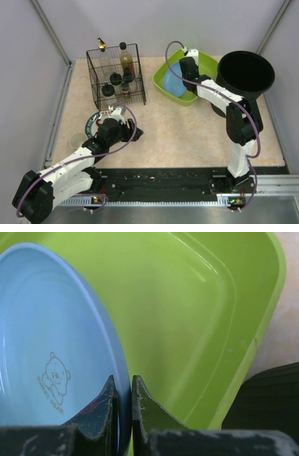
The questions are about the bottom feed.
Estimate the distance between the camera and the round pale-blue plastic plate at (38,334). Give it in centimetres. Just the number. 19.7
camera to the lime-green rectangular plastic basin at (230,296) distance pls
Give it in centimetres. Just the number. 31.5
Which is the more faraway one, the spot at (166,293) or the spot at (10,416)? spot at (166,293)
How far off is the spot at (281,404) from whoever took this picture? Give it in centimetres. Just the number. 21.7
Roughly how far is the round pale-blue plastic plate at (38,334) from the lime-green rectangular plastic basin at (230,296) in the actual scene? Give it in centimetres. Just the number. 23.7
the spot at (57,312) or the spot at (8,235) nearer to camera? spot at (57,312)
